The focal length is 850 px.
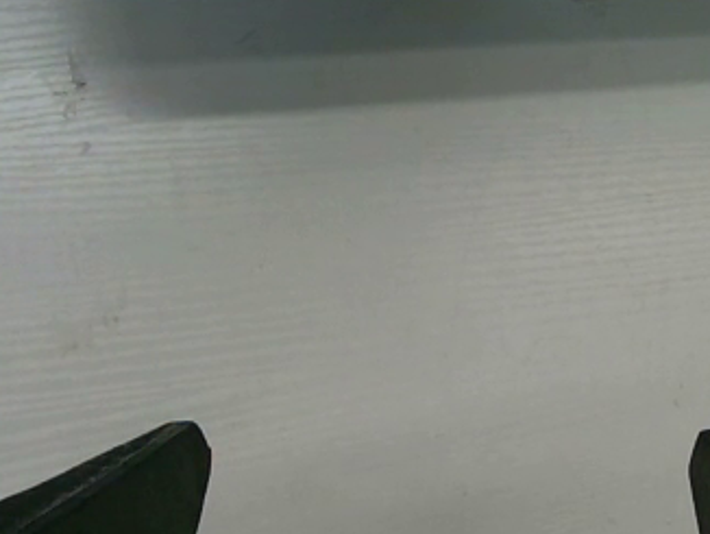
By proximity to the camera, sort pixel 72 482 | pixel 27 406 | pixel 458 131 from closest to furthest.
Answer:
1. pixel 72 482
2. pixel 27 406
3. pixel 458 131

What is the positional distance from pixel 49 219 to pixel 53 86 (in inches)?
1.79

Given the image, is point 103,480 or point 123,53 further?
point 123,53

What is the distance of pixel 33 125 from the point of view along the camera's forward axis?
0.31m

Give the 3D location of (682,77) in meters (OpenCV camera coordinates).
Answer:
(0.139, -0.081, 0.354)

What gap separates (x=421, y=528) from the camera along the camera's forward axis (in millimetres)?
332

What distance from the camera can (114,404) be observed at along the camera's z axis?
316 mm

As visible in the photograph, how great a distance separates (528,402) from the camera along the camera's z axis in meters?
0.34

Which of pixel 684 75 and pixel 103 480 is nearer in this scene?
pixel 103 480

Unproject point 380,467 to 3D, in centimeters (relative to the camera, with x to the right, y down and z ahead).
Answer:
(1.0, 7.9, 33.0)

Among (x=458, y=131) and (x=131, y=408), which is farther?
(x=458, y=131)

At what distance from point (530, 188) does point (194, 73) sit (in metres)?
0.13

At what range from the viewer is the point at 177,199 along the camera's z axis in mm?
321

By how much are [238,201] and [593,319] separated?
0.489 feet

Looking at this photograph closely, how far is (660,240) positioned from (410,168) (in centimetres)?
11.2

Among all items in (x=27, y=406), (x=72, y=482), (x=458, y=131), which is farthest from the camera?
(x=458, y=131)

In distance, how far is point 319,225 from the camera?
1.078ft

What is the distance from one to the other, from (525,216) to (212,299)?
126mm

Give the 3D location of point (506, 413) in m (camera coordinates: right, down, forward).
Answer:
(0.062, 0.059, 0.339)

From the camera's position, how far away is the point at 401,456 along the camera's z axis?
33.2cm

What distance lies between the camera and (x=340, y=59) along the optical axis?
0.33 m

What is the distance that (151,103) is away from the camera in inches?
12.60

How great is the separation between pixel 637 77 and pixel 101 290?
22.7 cm
